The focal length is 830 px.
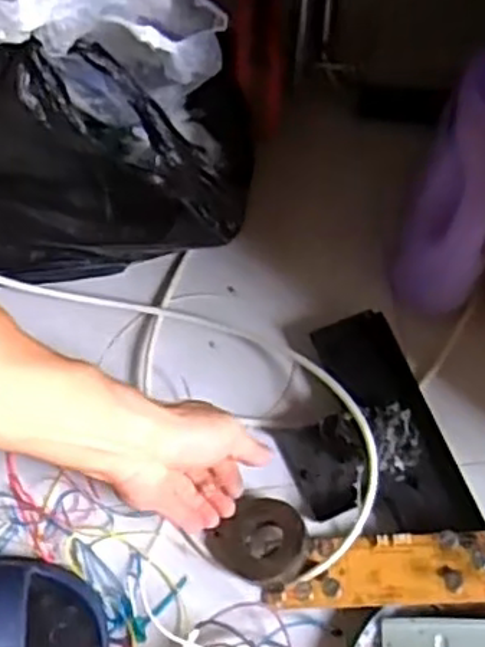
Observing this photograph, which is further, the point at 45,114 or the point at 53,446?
the point at 45,114

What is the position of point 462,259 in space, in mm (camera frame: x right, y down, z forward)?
(174, -50, 658)

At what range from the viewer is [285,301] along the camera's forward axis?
2.489 ft

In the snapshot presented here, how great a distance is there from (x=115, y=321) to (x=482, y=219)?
0.323 m

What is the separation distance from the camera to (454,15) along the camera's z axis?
0.745 metres

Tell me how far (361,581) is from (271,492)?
0.104 metres

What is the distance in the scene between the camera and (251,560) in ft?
2.143

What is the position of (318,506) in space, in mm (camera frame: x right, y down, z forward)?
(63, 153, 684)

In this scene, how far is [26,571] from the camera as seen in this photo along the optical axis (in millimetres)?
618

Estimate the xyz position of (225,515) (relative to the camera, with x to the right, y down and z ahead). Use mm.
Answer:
(-14, 155, 663)

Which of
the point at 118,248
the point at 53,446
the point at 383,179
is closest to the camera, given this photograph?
the point at 53,446

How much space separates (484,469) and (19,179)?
454 mm

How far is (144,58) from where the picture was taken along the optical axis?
67.8 cm

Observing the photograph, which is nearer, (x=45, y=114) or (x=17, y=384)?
(x=17, y=384)

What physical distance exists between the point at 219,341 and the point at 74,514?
194 millimetres

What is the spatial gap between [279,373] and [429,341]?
13.4cm

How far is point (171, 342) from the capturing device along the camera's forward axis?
74.2 cm

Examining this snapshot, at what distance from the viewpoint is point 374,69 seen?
795mm

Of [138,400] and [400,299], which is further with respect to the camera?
[400,299]

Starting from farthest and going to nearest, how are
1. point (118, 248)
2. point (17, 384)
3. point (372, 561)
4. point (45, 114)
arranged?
point (118, 248) → point (372, 561) → point (45, 114) → point (17, 384)

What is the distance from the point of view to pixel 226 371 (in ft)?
2.418

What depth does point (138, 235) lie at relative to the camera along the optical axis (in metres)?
0.695

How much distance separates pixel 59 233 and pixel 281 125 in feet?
0.834
